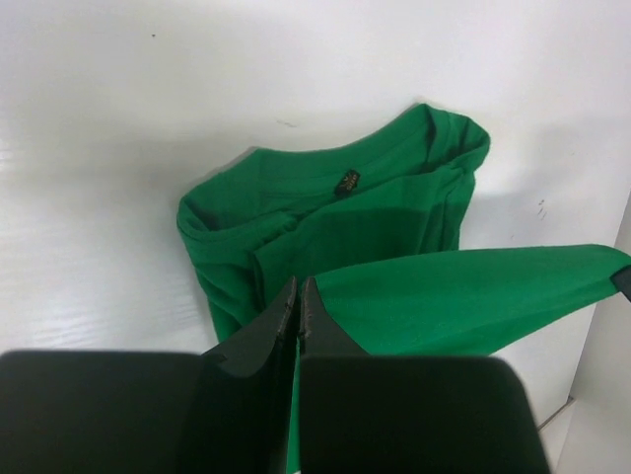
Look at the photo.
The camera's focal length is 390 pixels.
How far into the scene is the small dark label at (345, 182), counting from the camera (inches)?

9.5 in.

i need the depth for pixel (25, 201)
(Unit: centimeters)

15.3 cm.

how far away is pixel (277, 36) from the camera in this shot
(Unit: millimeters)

196 mm.

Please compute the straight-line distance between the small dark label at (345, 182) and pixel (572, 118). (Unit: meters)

0.327 m.

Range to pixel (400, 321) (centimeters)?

17.9 cm.

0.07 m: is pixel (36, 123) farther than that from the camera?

Yep.

